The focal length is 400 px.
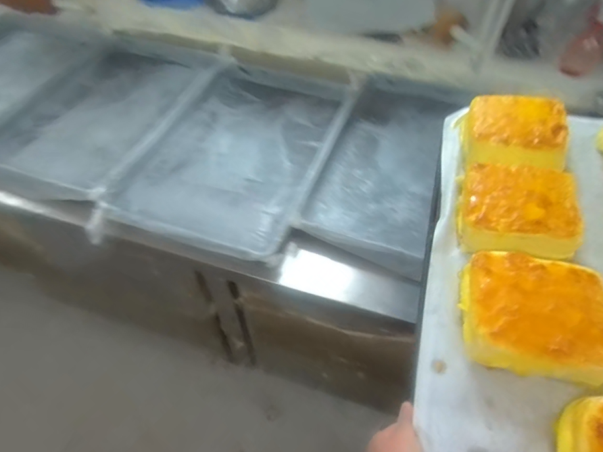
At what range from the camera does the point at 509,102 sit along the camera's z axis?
1.819ft

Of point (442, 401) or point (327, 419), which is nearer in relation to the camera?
point (442, 401)

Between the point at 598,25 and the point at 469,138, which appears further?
the point at 598,25

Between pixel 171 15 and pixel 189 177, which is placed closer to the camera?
pixel 189 177

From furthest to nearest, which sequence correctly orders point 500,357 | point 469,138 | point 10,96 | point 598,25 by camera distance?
point 10,96
point 598,25
point 469,138
point 500,357

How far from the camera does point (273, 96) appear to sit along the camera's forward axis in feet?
3.404

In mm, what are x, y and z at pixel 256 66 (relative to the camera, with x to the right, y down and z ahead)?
(-121, -425, 1060)

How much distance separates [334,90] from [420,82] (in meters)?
0.238

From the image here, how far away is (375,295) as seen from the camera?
0.718m

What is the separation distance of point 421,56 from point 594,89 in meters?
0.415

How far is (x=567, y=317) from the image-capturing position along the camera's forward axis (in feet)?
1.278

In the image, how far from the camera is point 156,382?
1272 mm

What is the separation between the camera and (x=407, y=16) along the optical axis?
1.051m

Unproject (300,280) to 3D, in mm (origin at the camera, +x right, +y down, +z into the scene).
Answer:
(-2, 102, 739)

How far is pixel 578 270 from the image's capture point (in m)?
0.417

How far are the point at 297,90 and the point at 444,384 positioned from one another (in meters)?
0.826

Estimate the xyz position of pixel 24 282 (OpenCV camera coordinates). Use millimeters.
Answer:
(-1006, 204, 1443)

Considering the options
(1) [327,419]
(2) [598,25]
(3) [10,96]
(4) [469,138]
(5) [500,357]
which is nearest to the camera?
(5) [500,357]

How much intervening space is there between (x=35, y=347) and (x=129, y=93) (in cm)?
93.7

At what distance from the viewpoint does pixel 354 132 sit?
0.954 meters

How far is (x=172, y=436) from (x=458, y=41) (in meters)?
1.357

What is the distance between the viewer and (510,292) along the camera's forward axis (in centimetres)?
40.8

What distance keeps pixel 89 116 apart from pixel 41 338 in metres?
0.848
